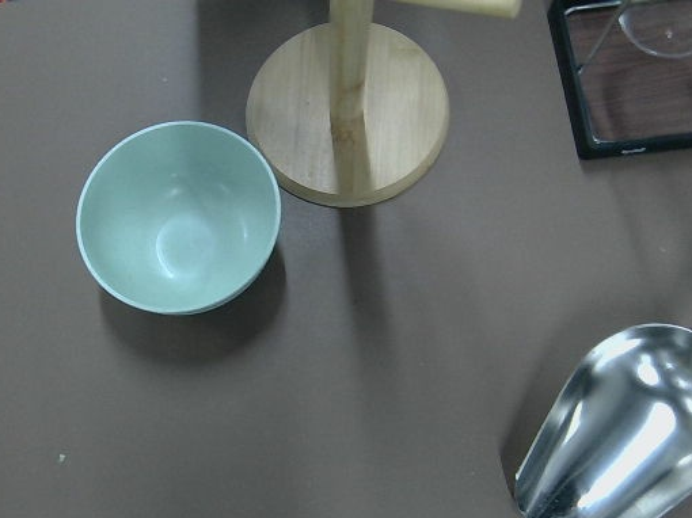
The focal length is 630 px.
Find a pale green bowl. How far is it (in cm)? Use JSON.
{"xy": [178, 218], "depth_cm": 45.5}
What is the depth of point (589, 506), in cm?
38.0
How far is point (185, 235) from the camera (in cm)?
45.3
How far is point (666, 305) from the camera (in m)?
0.422
